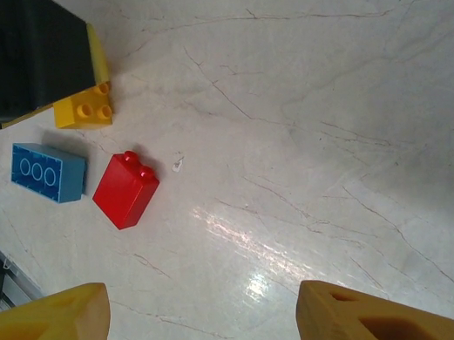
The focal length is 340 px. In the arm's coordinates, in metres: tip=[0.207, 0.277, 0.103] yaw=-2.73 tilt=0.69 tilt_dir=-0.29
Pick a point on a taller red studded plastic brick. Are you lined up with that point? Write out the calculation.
Taller red studded plastic brick: pixel (127, 190)
Spot straight below the gripper: (299, 236)
Offset right in the image ≈ -0.102 m
Offset up in the image ≈ 0.021 m
Image right, in the arm's axes = (cos(yaw), sin(yaw)) = (cos(-2.73), sin(-2.73)) = (-0.916, -0.400)
Image up, in the arm's axes = (-sin(yaw), cos(yaw)) = (0.400, -0.916)
Move = offset right · image right + offset up · image up = -0.102 · (-0.916, -0.400) + 0.021 · (0.400, -0.916) = (0.102, 0.022) m
Goal = tip + move = (0.207, 0.277) + (0.102, 0.022) = (0.309, 0.299) m
Distance to move = √(0.102² + 0.022²) = 0.104 m
Lined up (within 0.02 m)? 0.104 ≥ 0.02, so no
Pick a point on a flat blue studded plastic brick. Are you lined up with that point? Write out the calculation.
Flat blue studded plastic brick: pixel (47, 172)
Spot straight below the gripper: (299, 236)
Offset right in the image ≈ -0.176 m
Offset up in the image ≈ 0.032 m
Image right, in the arm's axes = (cos(yaw), sin(yaw)) = (cos(-2.73), sin(-2.73)) = (-0.916, -0.400)
Image up, in the arm's axes = (-sin(yaw), cos(yaw)) = (0.400, -0.916)
Move = offset right · image right + offset up · image up = -0.176 · (-0.916, -0.400) + 0.032 · (0.400, -0.916) = (0.174, 0.041) m
Goal = tip + move = (0.207, 0.277) + (0.174, 0.041) = (0.381, 0.318) m
Distance to move = √(0.174² + 0.041²) = 0.179 m
Lined up (within 0.02 m)? 0.179 ≥ 0.02, so no
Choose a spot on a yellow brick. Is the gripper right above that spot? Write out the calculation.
Yellow brick: pixel (83, 106)
Spot straight below the gripper: (299, 236)
Offset right in the image ≈ -0.131 m
Offset up in the image ≈ 0.074 m
Image right, in the arm's axes = (cos(yaw), sin(yaw)) = (cos(-2.73), sin(-2.73)) = (-0.916, -0.400)
Image up, in the arm's axes = (-sin(yaw), cos(yaw)) = (0.400, -0.916)
Move = offset right · image right + offset up · image up = -0.131 · (-0.916, -0.400) + 0.074 · (0.400, -0.916) = (0.150, -0.015) m
Goal = tip + move = (0.207, 0.277) + (0.150, -0.015) = (0.357, 0.262) m
Distance to move = √(0.150² + (-0.015)²) = 0.151 m
Lined up (within 0.02 m)? 0.151 ≥ 0.02, so no
